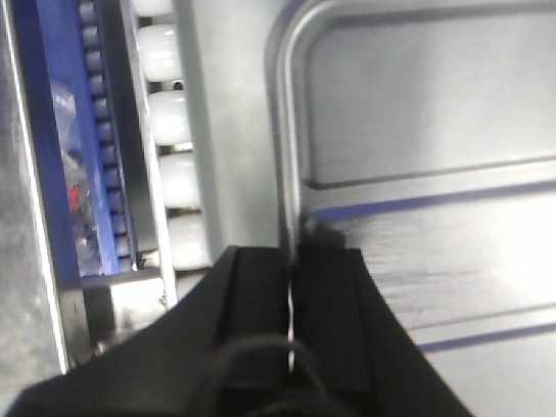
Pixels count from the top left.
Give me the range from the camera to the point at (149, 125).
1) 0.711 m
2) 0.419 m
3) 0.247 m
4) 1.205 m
3
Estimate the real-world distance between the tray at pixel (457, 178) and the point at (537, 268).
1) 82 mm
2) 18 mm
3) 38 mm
3
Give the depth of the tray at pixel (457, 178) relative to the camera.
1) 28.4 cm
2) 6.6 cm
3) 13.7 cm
3
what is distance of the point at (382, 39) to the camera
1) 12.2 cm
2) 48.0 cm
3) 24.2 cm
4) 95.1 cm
1
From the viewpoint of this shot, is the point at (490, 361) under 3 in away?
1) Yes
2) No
2
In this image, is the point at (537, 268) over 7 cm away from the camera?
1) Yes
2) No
1
